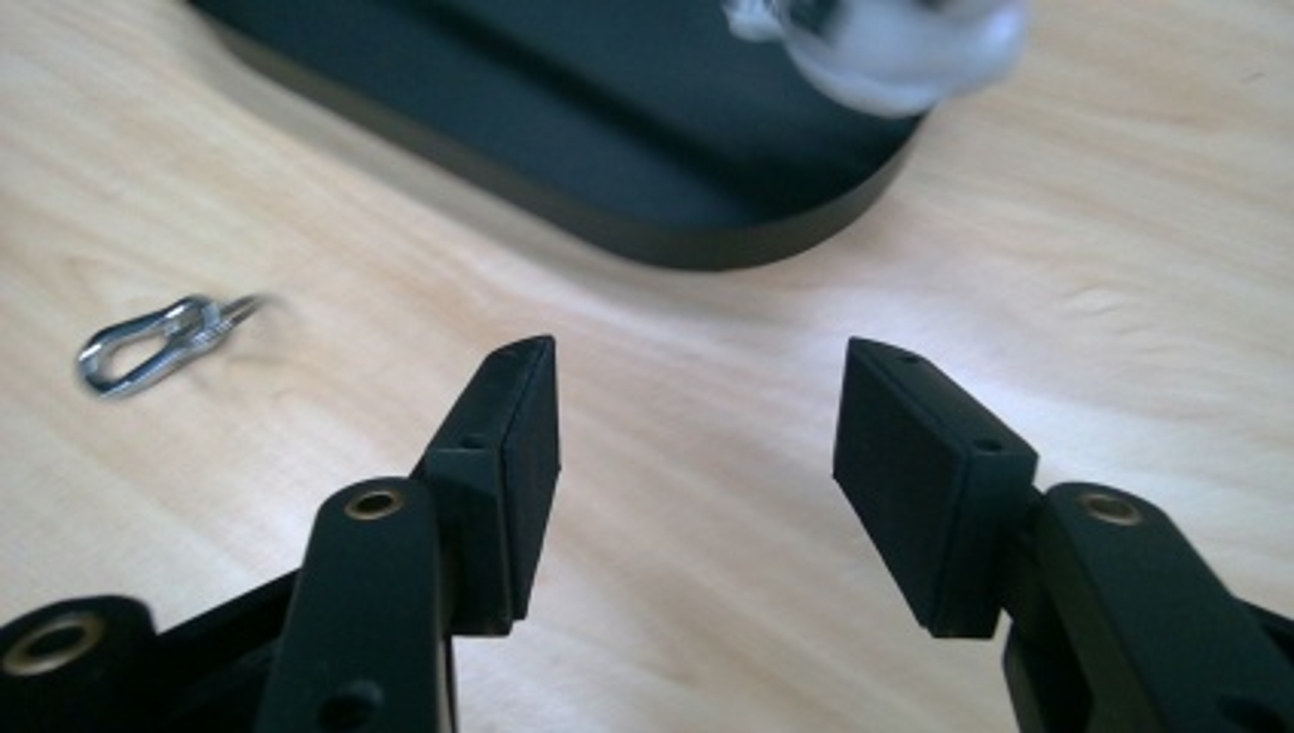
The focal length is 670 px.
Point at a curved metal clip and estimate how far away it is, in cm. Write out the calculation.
Location: (190, 325)
Opposite edges: (86, 378), (250, 296)
Size in the image = √((250 − 86)² + (378 − 296)²) = 183 px
Physical size ≈ 5.7 cm
Depth = focal length × physical size / size in the image = 670 × 5.7 / 183 = 20.9 cm
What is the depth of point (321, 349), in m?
0.21
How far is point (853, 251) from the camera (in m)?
0.21
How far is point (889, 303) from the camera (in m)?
0.20
